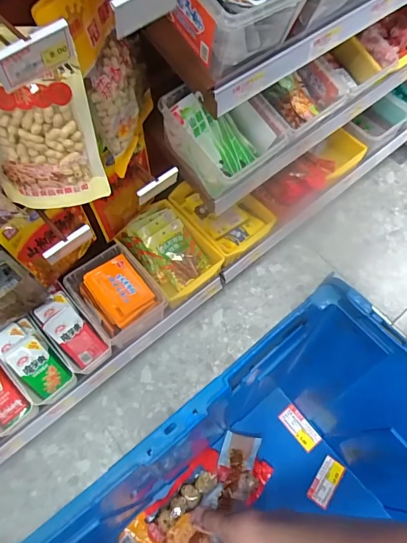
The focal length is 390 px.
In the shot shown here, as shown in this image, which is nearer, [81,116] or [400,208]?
[81,116]

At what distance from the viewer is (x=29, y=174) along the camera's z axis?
0.562 m

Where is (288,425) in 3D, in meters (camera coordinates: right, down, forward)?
(0.128, 0.232, 0.593)

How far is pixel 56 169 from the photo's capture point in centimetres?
56.2

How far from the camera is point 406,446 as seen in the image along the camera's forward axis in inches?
16.33

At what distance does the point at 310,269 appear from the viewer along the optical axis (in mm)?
1216

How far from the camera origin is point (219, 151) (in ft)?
2.365

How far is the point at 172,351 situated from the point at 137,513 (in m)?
0.583

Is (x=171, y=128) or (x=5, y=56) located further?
(x=171, y=128)

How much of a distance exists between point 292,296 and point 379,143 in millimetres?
518

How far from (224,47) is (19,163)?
1.059ft

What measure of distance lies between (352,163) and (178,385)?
785 mm

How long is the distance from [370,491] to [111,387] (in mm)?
716

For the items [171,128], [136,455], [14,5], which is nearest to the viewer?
[136,455]

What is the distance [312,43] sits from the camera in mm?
629

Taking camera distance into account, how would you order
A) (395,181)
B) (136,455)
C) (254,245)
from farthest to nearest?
(395,181) → (254,245) → (136,455)

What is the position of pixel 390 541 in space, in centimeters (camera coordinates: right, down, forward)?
(14.7, 21.2, 31.0)

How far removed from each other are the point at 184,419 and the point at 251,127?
0.593 m

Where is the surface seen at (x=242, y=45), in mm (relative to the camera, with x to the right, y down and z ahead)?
(53, -310, 540)

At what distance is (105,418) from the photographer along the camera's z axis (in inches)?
41.56

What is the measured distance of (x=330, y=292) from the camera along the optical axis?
37.3 cm

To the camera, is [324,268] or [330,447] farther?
[324,268]

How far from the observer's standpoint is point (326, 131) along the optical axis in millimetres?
899
